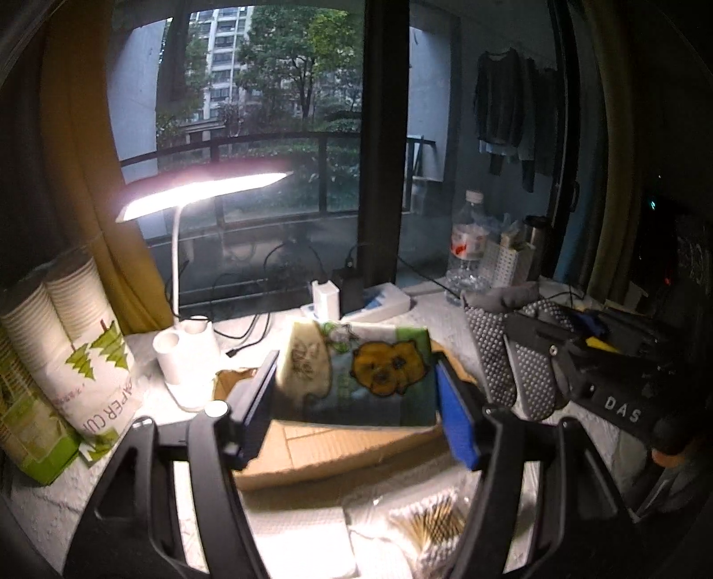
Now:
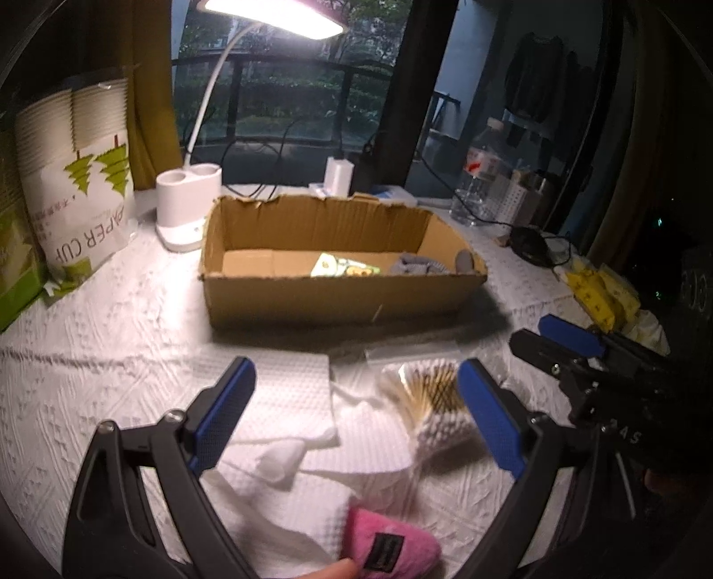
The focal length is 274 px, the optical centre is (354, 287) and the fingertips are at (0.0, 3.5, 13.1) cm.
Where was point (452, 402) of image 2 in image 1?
[449, 532]
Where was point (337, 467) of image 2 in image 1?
out of view
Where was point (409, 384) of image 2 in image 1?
[412, 524]
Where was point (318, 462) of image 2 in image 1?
out of view
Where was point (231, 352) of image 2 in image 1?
[262, 517]
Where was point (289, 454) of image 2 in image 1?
out of view
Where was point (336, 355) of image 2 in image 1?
[350, 500]
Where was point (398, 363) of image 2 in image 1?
[401, 506]
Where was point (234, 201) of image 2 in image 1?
[231, 372]
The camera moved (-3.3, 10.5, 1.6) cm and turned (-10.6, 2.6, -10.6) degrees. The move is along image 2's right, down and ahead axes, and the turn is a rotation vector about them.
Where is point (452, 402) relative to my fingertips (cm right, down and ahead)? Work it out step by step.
In image 1: (449, 532)
Lens distortion: too large to triangulate
Depth by eye ~ 17.2 cm
Right of the camera ~ 6.9 cm
Down from the camera ~ 8.2 cm
Offset = (right, down, depth) - fingertips = (6.9, 8.2, 17.2) - (0.0, 3.5, 13.1) = (6.9, 4.7, 4.1) cm
Would the fingertips close on that exact spot? no
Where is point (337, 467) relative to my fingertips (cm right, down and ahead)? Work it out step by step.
In image 1: out of view, so can't triangulate
Depth by eye ~ 12.6 cm
Right of the camera ~ -0.9 cm
Down from the camera ~ 9.9 cm
Offset = (right, down, depth) - fingertips = (-0.9, 9.9, 12.6) - (0.0, 3.5, 13.1) = (-0.9, 6.4, -0.5) cm
Would the fingertips close on that exact spot? no
